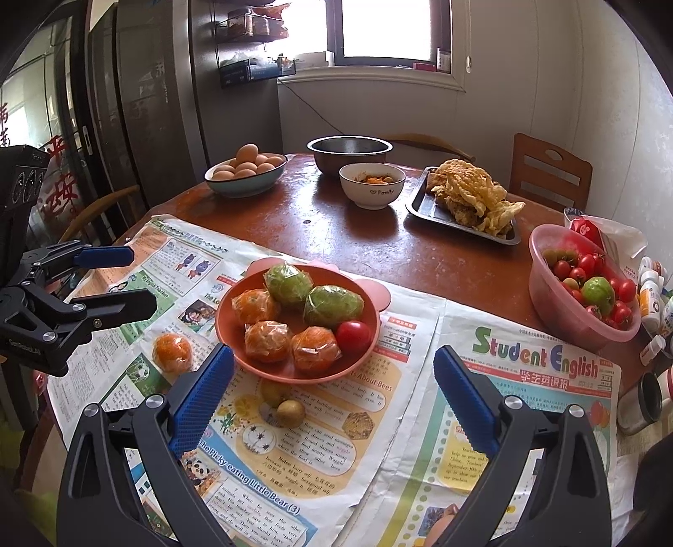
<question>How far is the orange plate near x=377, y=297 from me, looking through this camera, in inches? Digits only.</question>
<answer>9.8</answer>
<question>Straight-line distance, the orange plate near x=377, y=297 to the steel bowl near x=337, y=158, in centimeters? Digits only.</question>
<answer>33.9</answer>
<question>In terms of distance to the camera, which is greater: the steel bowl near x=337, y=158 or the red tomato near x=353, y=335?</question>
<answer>steel bowl</answer>
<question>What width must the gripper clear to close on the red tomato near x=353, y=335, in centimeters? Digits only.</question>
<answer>3.0</answer>
